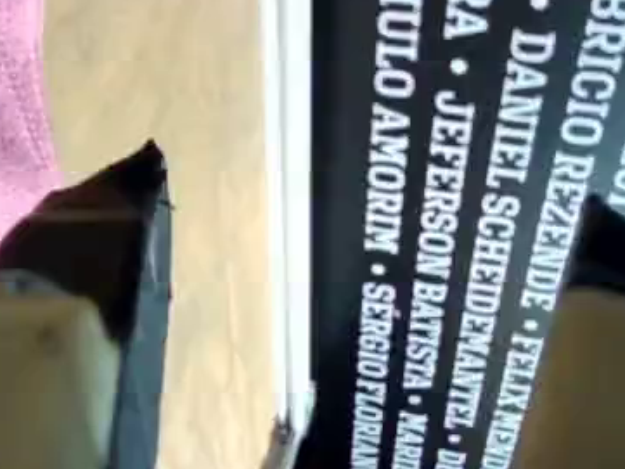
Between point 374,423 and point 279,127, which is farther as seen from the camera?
point 374,423

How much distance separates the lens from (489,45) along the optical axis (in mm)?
608

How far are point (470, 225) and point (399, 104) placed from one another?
12.4 cm

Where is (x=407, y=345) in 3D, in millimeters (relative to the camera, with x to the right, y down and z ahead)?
(87, 102, 839)

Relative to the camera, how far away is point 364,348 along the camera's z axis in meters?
0.855

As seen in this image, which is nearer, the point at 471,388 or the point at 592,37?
the point at 592,37

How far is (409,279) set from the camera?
0.779 metres

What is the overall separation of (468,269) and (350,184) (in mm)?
124

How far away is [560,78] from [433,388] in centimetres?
36.5

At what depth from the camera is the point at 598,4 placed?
572 millimetres

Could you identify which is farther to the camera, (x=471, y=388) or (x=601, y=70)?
(x=471, y=388)

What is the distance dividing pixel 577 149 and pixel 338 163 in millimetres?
177

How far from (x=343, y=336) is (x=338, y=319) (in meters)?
0.024

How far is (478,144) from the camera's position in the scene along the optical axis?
0.665 m

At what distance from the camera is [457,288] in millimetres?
772

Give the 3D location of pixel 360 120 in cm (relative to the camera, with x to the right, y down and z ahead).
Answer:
(3.6, -8.4, 67.5)

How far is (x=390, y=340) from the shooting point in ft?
2.750

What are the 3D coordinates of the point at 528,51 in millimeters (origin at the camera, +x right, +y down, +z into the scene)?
(142, -121, 604)

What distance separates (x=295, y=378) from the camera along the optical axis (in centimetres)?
79.7

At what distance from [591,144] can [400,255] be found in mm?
187

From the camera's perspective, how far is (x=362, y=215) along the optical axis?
2.429 ft
